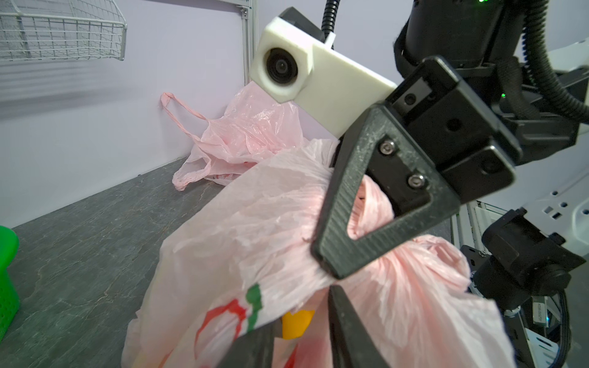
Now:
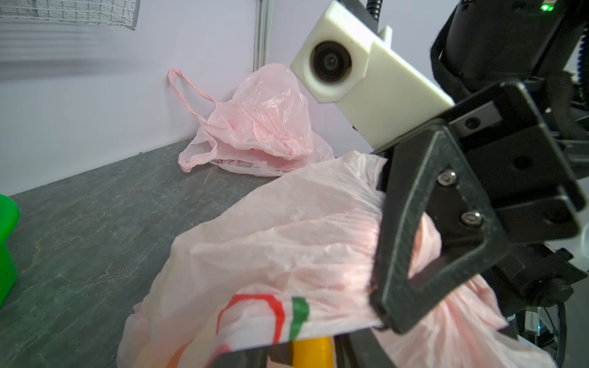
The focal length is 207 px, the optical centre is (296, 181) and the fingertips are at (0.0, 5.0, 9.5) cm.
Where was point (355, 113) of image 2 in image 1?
[314, 109]
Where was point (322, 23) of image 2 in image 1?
[264, 34]
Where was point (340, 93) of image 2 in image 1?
[293, 91]
